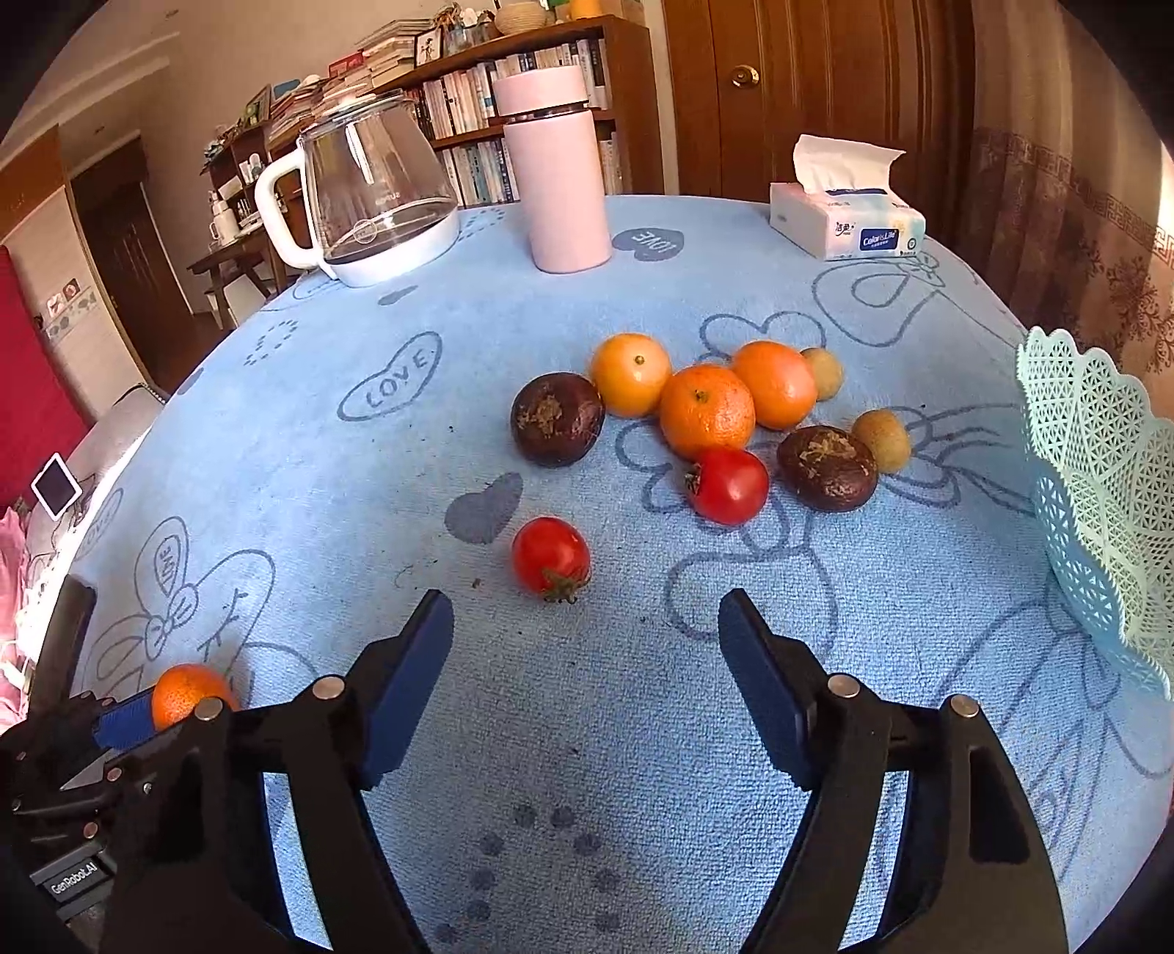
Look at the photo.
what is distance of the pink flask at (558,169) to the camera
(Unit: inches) Somewhere near 10 inches.
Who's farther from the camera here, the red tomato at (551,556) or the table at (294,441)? The table is further.
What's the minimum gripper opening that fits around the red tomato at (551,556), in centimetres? Best guess: 3 centimetres.
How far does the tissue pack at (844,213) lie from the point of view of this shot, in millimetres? Around 267 millimetres.
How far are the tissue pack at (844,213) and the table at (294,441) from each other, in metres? It's about 0.43 metres.
